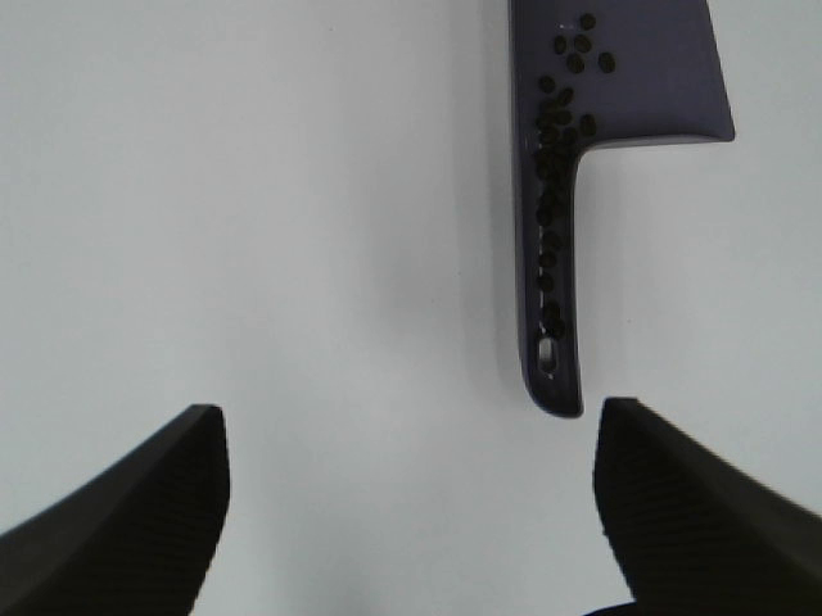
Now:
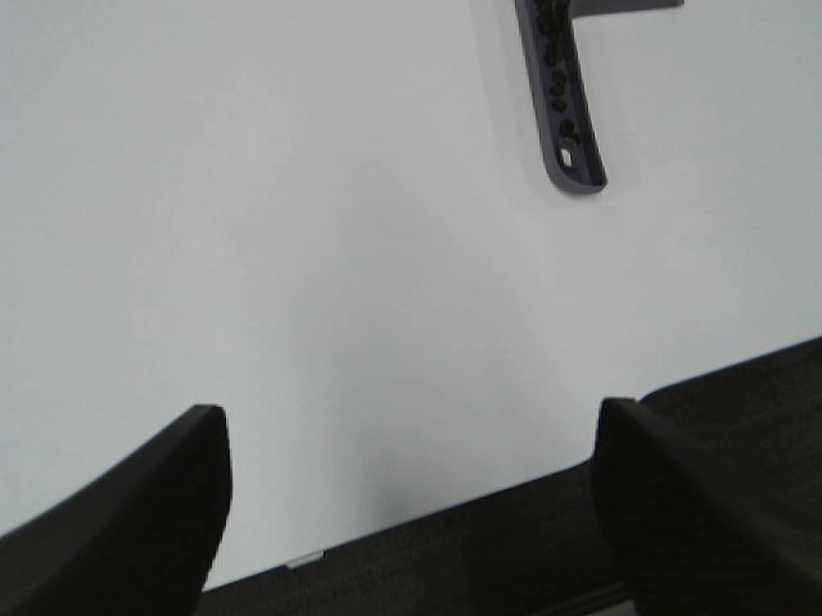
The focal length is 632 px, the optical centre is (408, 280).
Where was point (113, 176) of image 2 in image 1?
[36, 333]
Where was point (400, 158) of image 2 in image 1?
[356, 329]
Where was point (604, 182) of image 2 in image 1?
[578, 404]
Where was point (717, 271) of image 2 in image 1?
hidden
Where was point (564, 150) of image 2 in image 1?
[545, 342]
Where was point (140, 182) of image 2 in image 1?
[67, 343]
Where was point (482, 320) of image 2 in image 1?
[432, 522]
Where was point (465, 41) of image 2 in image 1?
[444, 173]
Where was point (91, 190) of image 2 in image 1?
[15, 349]
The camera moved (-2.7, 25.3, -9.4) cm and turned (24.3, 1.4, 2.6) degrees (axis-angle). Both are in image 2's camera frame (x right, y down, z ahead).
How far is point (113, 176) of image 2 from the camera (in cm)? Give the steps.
In image 1: (36, 333)
Lens distortion: small
Without the rotation = (36, 333) rotated by (-24.3, -1.4, -2.6) degrees = (-33, 657)
Shift in y = 657 − 176 = 481 px
Pixels from centre = 657 − 280 = 377 px
Depth = (focal length × move down − pixels from centre × move ahead) / shift = (632 × 25.3 − 377 × (-9.4)) / 481 = (15989.6 − (-3543.8)) / 481 = 19533.4 / 481 = 40.6 cm
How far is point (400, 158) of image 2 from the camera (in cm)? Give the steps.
In image 1: (356, 329)
Lens distortion: small
Without the rotation = (356, 329) rotated by (-24.3, -1.4, -2.6) degrees = (341, 630)
Shift in y = 630 − 158 = 472 px
Pixels from centre = 630 − 280 = 350 px
Depth = (focal length × move down − pixels from centre × move ahead) / shift = (632 × 25.3 − 350 × (-9.4)) / 472 = (15989.6 − (-3290)) / 472 = 19279.6 / 472 = 40.8 cm
